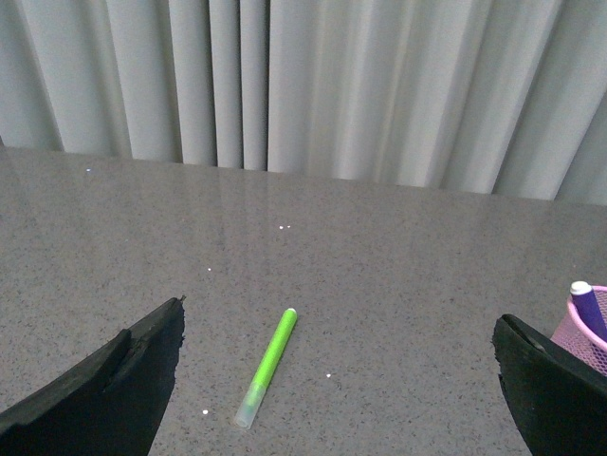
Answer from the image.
(1) Depth-wise, which is further back, the spot at <361, 279> or the green marker near <267, 365>?
Solution: The spot at <361, 279>.
(2) Is the spot at <600, 88> less than 27 cm away from where the picture was taken?
Solution: Nope.
(3) Estimate depth: the spot at <226, 279>. Roughly is fine.
Solution: 46 cm.
(4) Measure the spot at <78, 328> to the green marker near <267, 365>, straight line. Roughly is fine.
Solution: 20 cm.
(5) Give me the direct distance from the spot at <226, 279> to the spot at <319, 414>. Roughly is fine.
Solution: 20 cm.
(6) How far is the spot at <319, 414> from me, looking through this camera? Roughly is fine.
Solution: 32 cm.
(7) Give me the range from the camera to the spot at <78, 328>. Roughly is fine.
Solution: 38 cm.
(8) does the spot at <358, 227> exceed 100 cm in distance from the camera
Solution: Nope.
